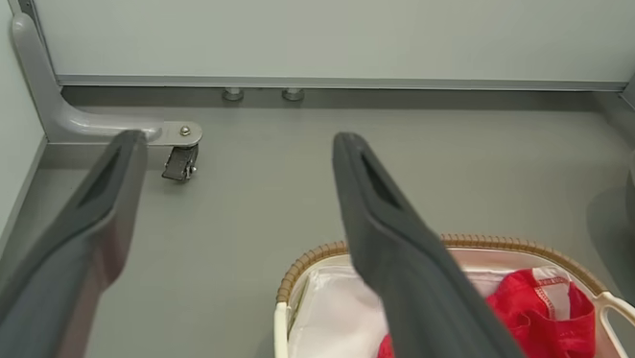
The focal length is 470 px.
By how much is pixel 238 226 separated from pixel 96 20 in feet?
1.142

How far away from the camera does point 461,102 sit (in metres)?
0.872

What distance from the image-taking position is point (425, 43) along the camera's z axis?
0.721 m

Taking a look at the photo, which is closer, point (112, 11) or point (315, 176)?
point (112, 11)

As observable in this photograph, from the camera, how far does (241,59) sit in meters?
0.685

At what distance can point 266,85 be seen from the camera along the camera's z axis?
2.405 ft

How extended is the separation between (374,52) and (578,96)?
0.439m

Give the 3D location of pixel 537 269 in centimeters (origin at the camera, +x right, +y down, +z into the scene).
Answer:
(20.2, 8.1, 49.1)

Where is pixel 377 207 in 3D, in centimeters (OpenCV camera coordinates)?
(1.0, 0.5, 8.7)

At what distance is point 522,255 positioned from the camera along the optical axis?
0.492 meters

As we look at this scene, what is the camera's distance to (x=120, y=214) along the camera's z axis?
8.1 centimetres

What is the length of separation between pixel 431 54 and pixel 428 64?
0.019 meters

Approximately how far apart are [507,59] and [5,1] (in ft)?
2.332

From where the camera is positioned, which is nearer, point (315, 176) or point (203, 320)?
point (203, 320)

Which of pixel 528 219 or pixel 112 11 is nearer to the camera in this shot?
pixel 112 11

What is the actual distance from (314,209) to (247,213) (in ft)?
0.300

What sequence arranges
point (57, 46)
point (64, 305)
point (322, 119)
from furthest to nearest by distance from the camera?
point (322, 119)
point (57, 46)
point (64, 305)

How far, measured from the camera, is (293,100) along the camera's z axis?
0.814m

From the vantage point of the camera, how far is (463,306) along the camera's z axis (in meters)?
0.072

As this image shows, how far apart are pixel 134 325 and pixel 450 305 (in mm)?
519

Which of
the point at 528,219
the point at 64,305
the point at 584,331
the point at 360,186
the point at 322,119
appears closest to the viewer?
the point at 64,305

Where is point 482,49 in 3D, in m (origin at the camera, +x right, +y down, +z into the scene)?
(0.250, -0.200, 0.748)

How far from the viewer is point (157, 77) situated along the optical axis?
683mm
